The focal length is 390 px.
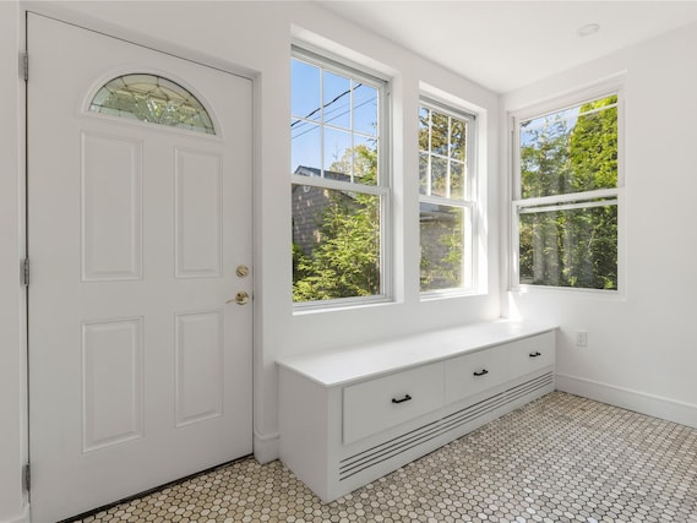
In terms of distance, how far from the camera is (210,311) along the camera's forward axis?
1934mm

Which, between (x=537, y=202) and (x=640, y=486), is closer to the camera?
(x=640, y=486)

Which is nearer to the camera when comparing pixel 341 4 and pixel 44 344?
pixel 44 344

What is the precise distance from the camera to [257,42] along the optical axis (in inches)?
79.2

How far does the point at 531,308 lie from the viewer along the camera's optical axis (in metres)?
3.32

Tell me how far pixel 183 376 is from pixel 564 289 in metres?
2.86

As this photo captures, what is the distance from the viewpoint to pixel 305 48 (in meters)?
2.35

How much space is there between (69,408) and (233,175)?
126 centimetres

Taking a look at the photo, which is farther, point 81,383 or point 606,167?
point 606,167

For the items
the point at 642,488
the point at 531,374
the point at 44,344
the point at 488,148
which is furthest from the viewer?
the point at 488,148

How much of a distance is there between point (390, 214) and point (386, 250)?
0.26 metres

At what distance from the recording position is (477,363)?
2.40 meters

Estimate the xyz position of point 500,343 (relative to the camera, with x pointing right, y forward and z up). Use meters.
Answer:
(0.99, 2.54, -0.54)

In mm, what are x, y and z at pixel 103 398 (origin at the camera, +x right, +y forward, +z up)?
(-1059, 1648, -593)

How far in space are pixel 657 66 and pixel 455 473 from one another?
9.46 feet

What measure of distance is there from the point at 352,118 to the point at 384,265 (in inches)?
41.0

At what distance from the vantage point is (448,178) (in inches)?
128

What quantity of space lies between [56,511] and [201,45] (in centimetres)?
212

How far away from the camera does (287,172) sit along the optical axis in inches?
83.8

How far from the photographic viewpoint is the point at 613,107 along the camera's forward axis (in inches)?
112

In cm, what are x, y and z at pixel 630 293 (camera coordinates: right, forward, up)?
(199, 275, -22)

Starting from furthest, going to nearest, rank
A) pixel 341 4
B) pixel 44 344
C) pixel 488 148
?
pixel 488 148 → pixel 341 4 → pixel 44 344

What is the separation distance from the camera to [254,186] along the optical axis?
2067 mm
